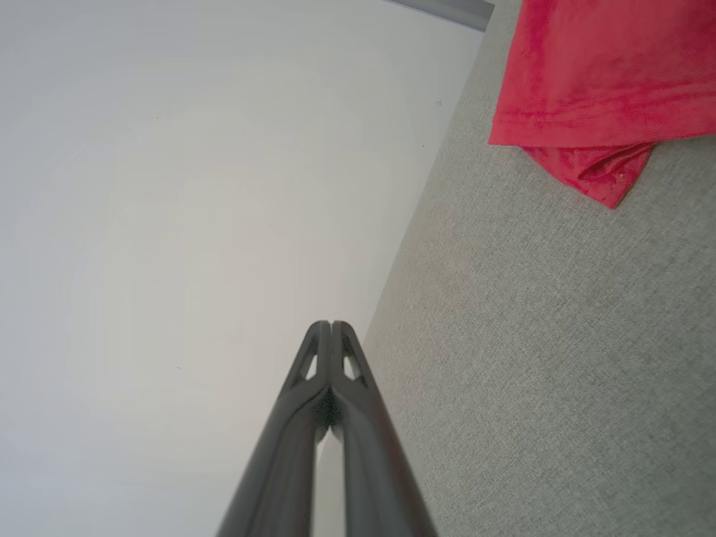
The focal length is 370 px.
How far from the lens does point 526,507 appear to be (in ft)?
0.631

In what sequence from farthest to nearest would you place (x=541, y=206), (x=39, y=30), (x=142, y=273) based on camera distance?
(x=142, y=273), (x=39, y=30), (x=541, y=206)

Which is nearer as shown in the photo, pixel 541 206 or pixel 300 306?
pixel 541 206

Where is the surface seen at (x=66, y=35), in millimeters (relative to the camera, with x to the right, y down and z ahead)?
(-413, -333, 472)

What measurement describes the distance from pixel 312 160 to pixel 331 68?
5.58 inches

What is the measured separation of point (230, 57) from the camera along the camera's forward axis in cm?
52.0

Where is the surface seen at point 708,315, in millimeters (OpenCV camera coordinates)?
(121, 16, 132)

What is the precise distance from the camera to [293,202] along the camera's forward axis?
2.131ft

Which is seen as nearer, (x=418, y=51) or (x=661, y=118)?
(x=661, y=118)

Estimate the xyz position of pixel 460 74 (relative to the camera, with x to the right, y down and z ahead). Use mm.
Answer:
(154, -292, 564)

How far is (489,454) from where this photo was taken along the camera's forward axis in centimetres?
22.2

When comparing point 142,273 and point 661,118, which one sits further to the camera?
point 142,273

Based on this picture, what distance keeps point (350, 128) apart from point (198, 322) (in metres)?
0.493

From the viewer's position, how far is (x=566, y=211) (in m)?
0.200

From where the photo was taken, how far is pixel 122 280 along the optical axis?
2.217ft

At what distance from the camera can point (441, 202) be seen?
1.135ft

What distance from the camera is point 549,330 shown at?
19.7cm

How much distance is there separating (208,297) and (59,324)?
322mm

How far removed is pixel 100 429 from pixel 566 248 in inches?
42.39

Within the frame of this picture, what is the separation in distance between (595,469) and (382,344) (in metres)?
0.263

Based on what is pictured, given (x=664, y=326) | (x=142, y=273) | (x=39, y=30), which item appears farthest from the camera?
(x=142, y=273)

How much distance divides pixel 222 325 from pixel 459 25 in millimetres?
678

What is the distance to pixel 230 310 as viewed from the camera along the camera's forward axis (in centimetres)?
74.4
